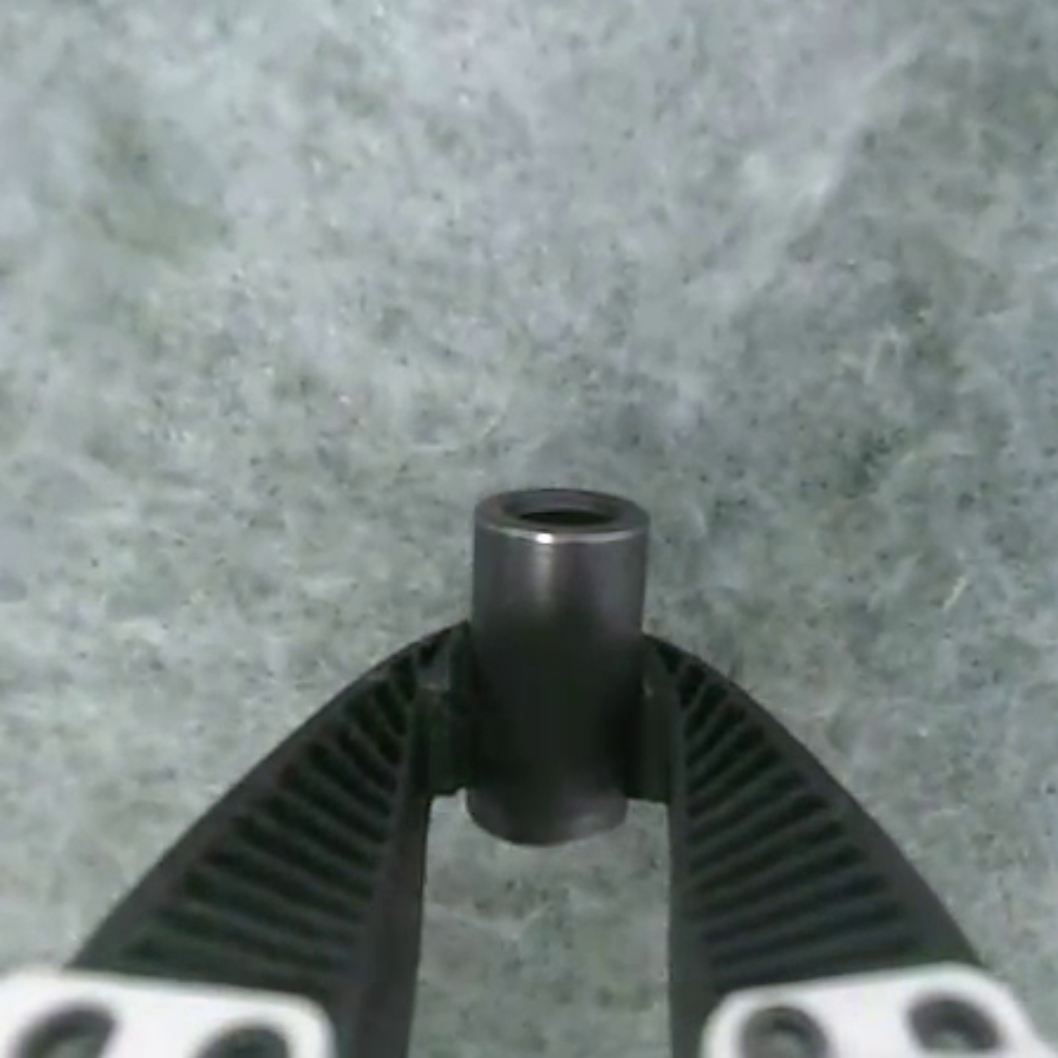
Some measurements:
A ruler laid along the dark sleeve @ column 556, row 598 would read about thirty-nine millimetres.
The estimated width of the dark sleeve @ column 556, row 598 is eighteen millimetres.
